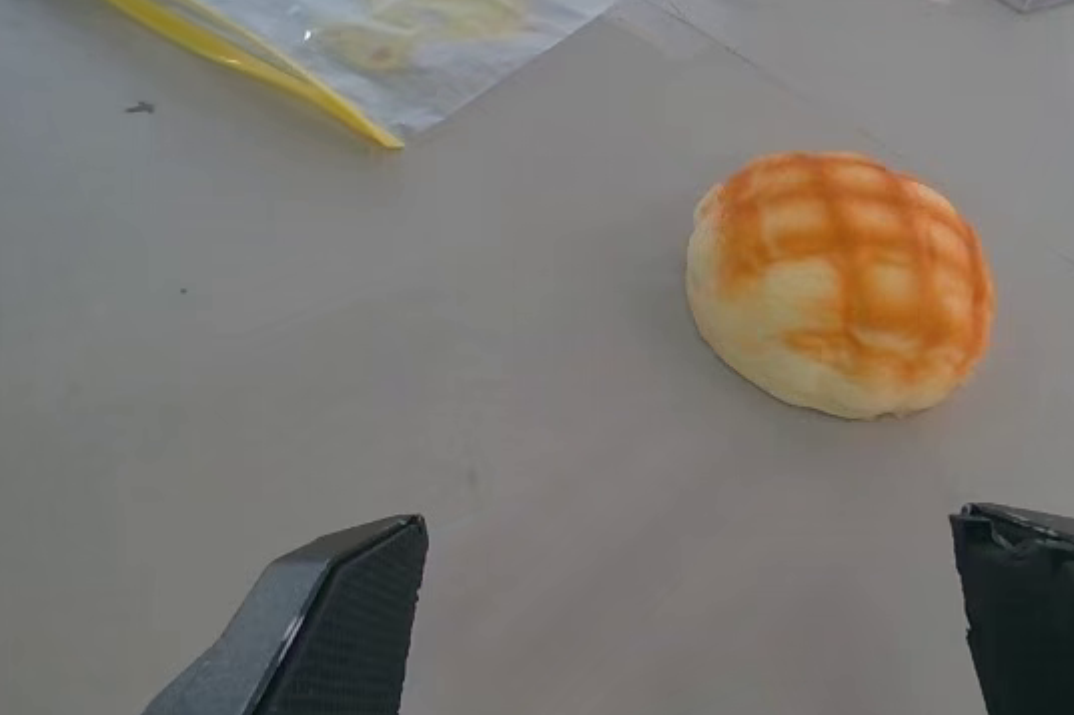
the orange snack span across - 9.4 cm
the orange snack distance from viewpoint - 21.5 cm
